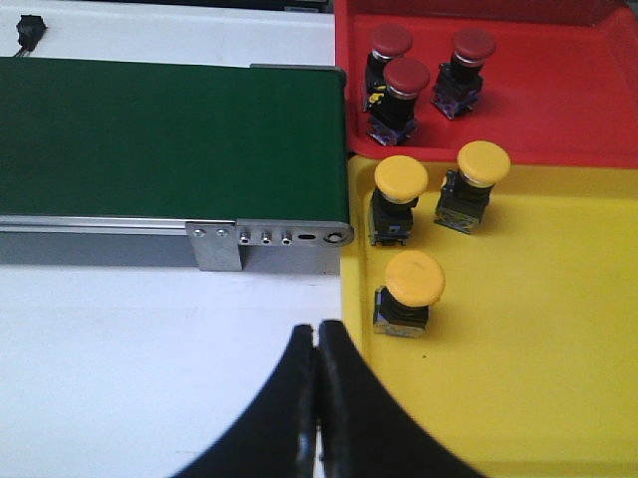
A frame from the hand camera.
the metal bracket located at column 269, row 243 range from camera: 13.3 inches
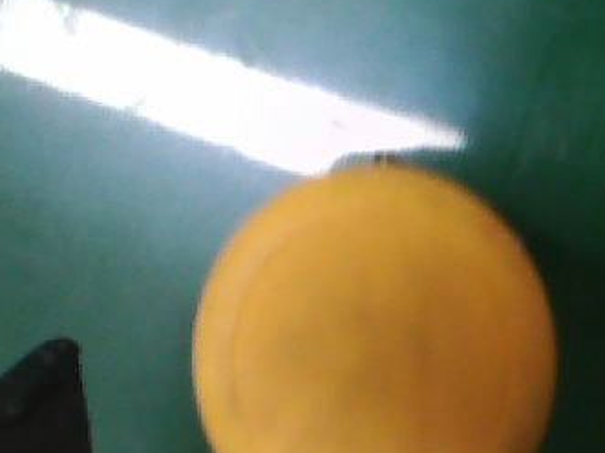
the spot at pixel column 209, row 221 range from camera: 6.6 inches
